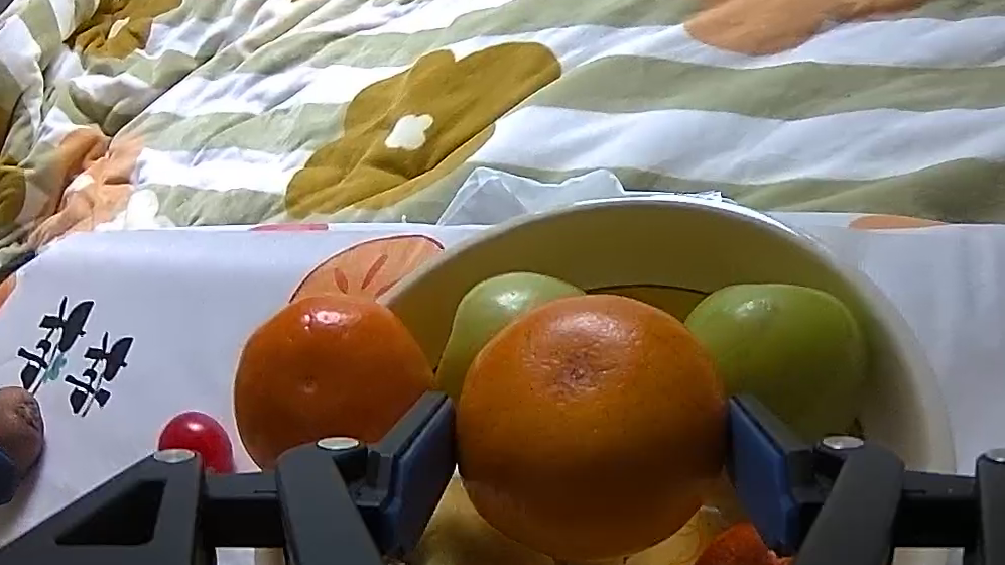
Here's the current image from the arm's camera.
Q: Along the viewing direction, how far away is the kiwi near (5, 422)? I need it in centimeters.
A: It's roughly 29 centimeters from the lens.
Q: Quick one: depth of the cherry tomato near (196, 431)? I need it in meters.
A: 0.26 meters, roughly.
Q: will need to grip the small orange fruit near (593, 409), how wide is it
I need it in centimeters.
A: Something like 5 centimeters.
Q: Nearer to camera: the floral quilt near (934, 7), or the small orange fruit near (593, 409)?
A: It looks like the small orange fruit is nearer.
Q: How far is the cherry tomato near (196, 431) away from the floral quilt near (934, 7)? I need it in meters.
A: About 0.66 meters, straight-line.
